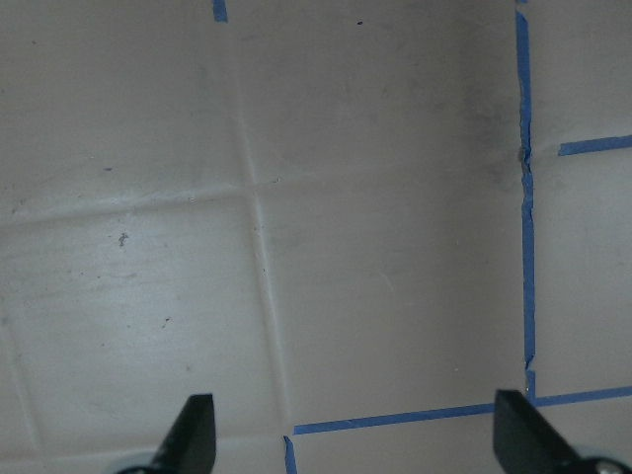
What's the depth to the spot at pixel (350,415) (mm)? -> It's 451 millimetres away.
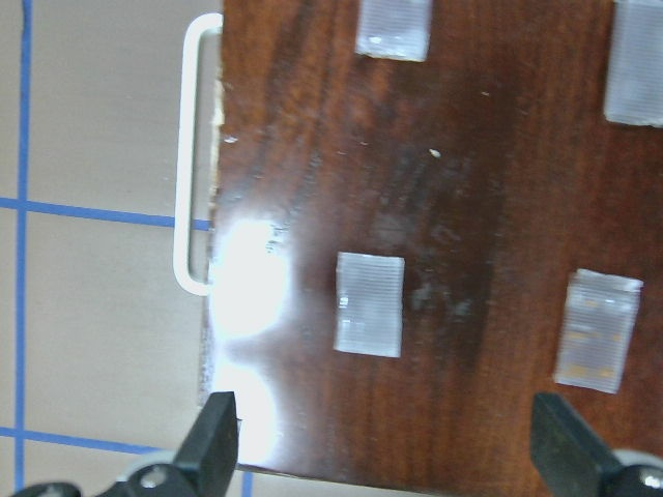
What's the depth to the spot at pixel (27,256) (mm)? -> It's 467 millimetres away.
